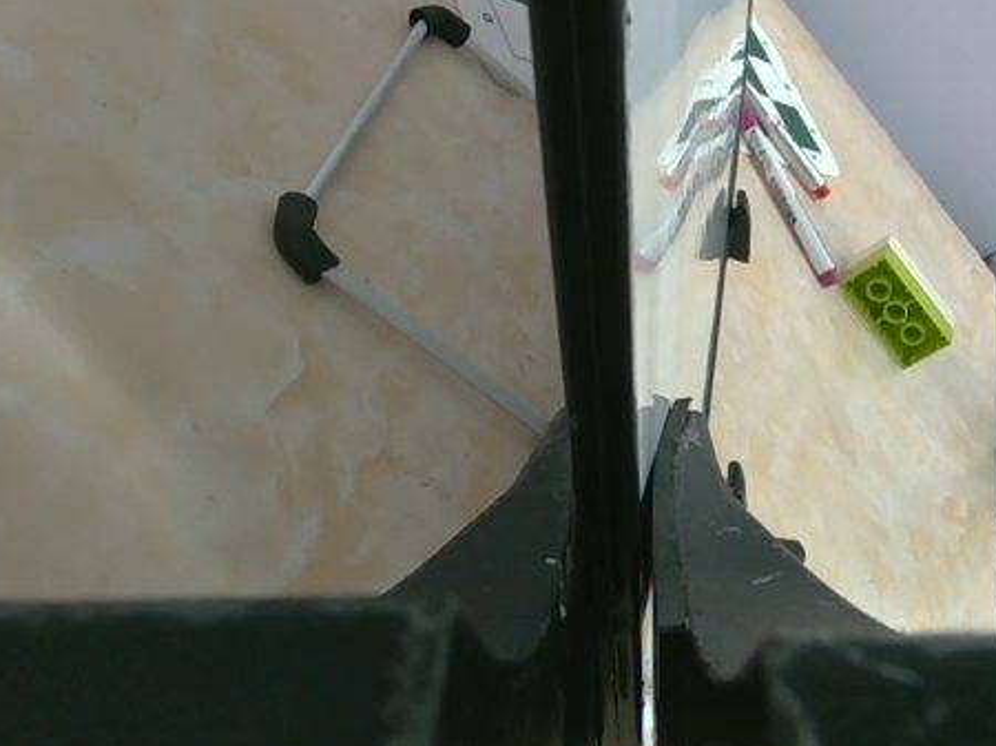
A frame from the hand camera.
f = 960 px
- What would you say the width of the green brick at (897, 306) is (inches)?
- 1.6 inches
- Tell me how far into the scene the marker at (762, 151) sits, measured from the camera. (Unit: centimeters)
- 55.2 centimeters
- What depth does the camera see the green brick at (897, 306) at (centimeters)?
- 54.0 centimeters
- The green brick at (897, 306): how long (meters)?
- 0.068 meters
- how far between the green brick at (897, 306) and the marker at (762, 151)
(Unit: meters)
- 0.117 meters
